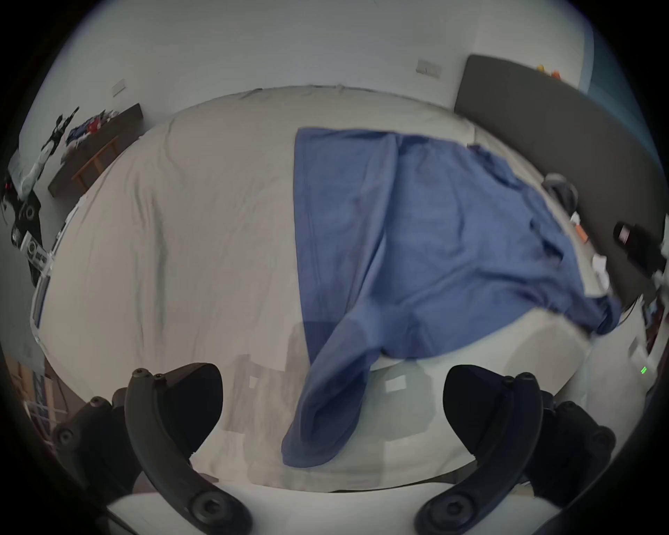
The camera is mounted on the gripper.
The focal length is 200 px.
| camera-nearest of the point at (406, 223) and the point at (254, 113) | the point at (406, 223) |
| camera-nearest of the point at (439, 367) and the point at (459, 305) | the point at (439, 367) |
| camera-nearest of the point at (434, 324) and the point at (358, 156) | the point at (434, 324) |
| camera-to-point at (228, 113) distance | 52 cm |
